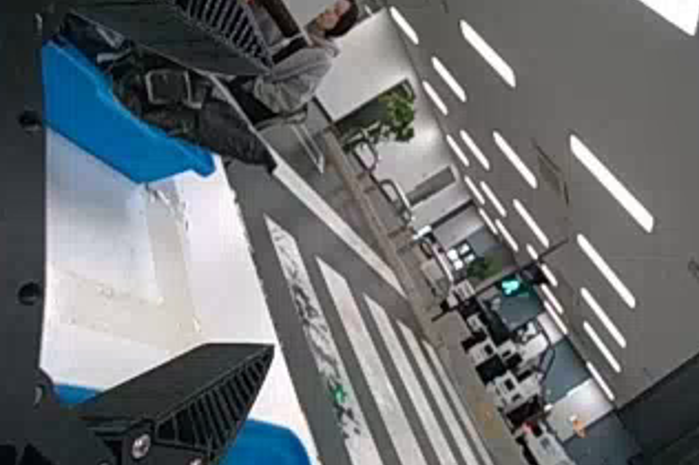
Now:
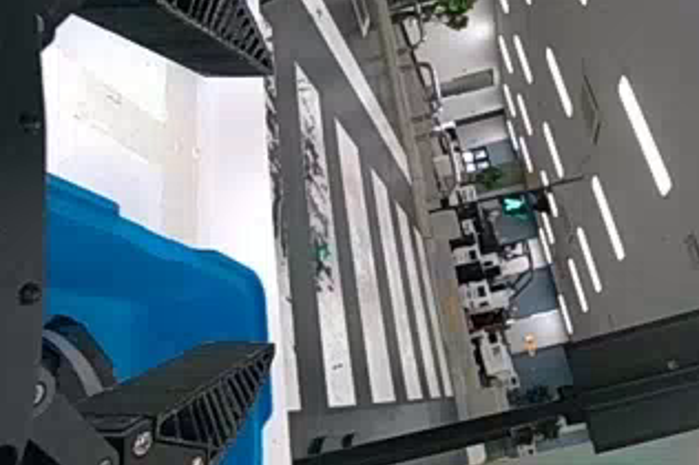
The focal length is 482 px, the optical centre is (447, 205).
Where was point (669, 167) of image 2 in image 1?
[643, 202]
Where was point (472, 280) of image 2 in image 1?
[496, 375]
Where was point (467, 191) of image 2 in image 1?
[463, 288]
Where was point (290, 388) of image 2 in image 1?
out of view
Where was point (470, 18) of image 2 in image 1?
[415, 128]
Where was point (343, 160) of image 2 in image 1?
[335, 294]
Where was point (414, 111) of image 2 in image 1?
[389, 228]
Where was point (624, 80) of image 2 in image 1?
[574, 139]
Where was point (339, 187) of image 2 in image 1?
[337, 322]
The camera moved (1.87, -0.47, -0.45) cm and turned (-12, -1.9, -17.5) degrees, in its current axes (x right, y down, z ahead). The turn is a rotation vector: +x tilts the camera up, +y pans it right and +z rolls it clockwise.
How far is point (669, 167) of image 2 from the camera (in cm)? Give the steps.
Same point in image 1: (643, 202)
Lens distortion: small
Without the rotation = (643, 202) rotated by (12, 1.9, 17.5) degrees = (671, 164)
Shift in y = 164 − 167 = -3 px, too small to triangulate
Depth by eye ≈ 433.2 cm
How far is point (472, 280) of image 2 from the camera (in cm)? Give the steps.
Same point in image 1: (496, 375)
Lens distortion: small
Without the rotation = (496, 375) rotated by (12, 1.9, 17.5) degrees = (473, 278)
Shift in y = 278 − 280 = -2 px, too small to triangulate
Depth by eye ≈ 772.0 cm
